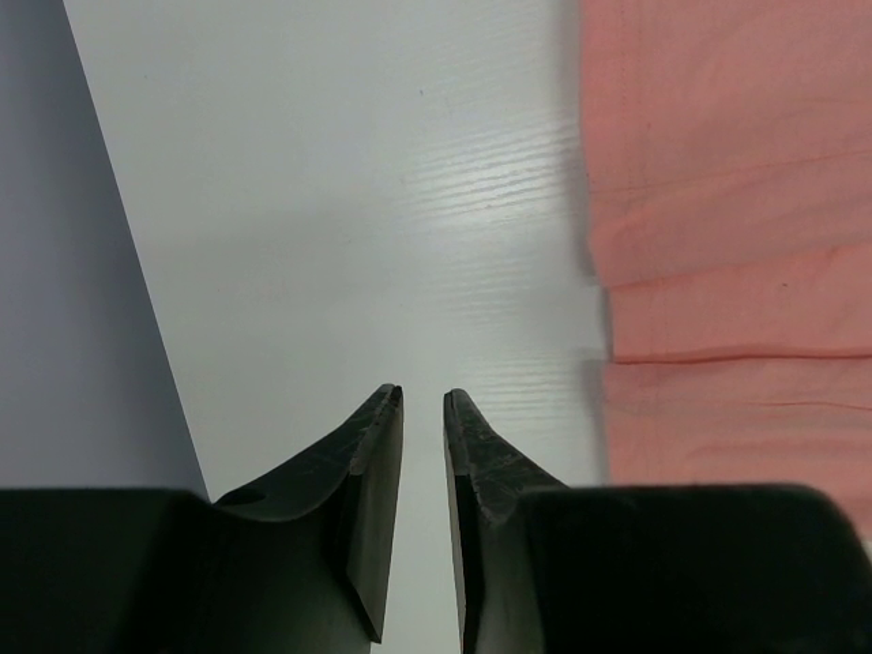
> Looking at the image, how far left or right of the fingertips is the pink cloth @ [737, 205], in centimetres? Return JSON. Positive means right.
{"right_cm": 13.2}
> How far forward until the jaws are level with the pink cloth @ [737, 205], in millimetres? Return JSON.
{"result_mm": 100}
